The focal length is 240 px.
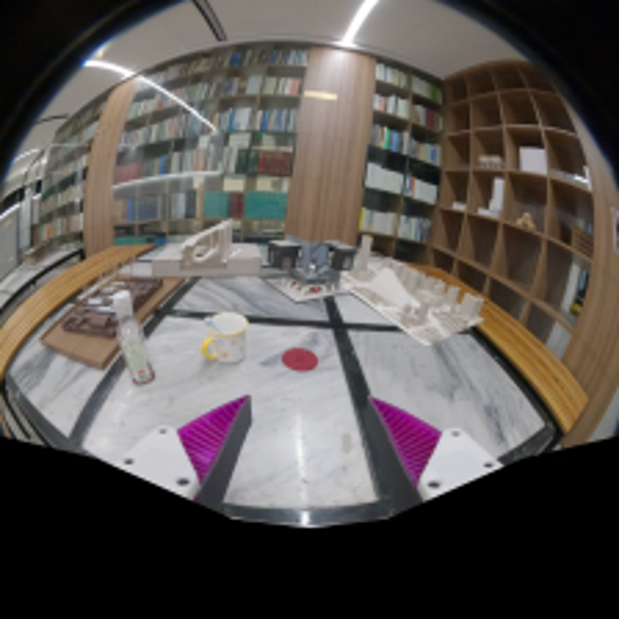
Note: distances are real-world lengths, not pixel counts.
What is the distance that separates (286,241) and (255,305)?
304mm

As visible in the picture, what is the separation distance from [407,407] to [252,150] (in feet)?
8.298

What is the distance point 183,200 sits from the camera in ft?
7.110

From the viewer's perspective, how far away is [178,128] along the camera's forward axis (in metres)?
1.761

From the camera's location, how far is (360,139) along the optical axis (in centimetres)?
203.1

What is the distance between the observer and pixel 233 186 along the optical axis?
218.4 centimetres

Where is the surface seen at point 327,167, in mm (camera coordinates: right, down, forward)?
(178, -1445, 2165)

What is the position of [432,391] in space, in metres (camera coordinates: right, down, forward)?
(0.305, 0.205, 0.522)

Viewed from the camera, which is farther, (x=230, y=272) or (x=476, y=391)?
(x=230, y=272)

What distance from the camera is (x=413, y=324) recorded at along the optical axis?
32.57 inches

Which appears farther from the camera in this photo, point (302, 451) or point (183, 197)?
point (183, 197)

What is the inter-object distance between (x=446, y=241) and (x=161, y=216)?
334.1 centimetres

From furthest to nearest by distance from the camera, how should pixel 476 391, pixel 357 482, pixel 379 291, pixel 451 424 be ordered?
1. pixel 379 291
2. pixel 476 391
3. pixel 451 424
4. pixel 357 482

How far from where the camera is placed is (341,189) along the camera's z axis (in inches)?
89.67

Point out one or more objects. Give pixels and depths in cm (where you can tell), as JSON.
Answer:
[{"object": "bottle", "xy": [136, 346], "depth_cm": 39.0}, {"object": "cup", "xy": [227, 335], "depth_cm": 50.2}, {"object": "disc", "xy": [302, 357], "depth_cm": 60.3}, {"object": "table", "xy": [415, 374], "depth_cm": 58.0}, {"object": "bookshelves", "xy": [512, 181]}]

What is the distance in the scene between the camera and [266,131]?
76.41 inches

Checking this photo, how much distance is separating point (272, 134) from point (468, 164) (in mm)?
2315

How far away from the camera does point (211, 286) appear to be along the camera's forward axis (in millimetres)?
951
